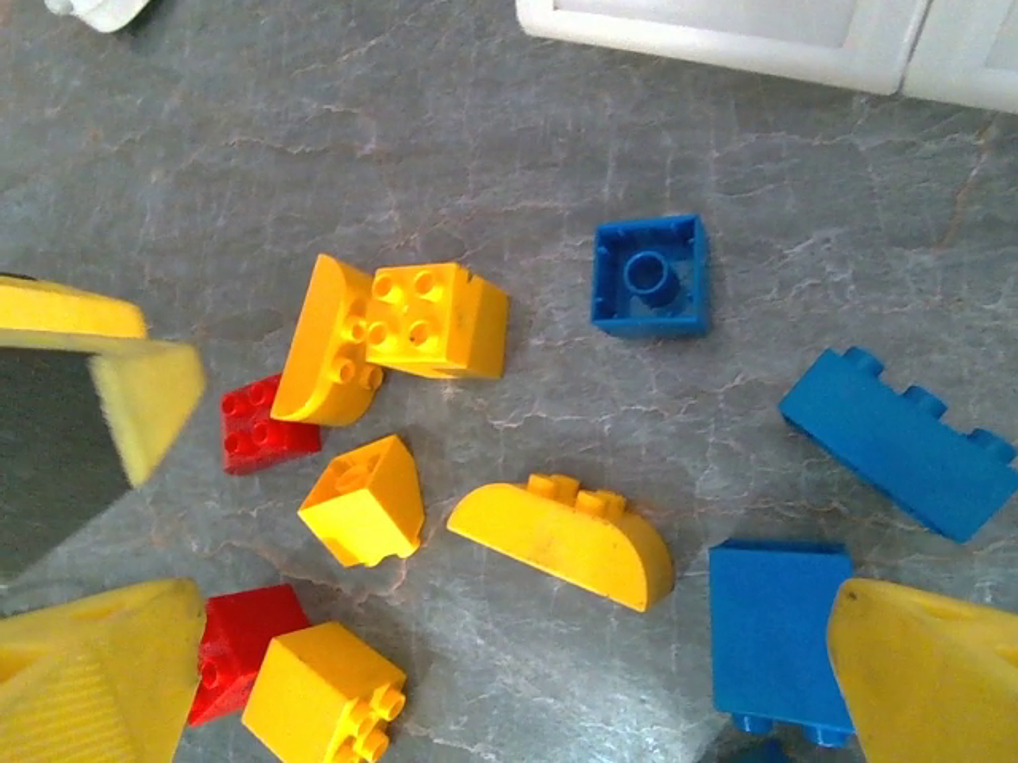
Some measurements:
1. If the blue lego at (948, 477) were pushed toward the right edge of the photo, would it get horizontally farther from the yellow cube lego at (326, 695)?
Yes
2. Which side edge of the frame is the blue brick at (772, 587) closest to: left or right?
Right
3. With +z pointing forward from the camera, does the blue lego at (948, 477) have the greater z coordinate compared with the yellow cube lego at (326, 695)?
No
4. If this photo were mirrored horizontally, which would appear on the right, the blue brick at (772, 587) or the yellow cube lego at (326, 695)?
The yellow cube lego
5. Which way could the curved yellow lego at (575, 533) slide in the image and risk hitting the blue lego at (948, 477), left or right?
Right
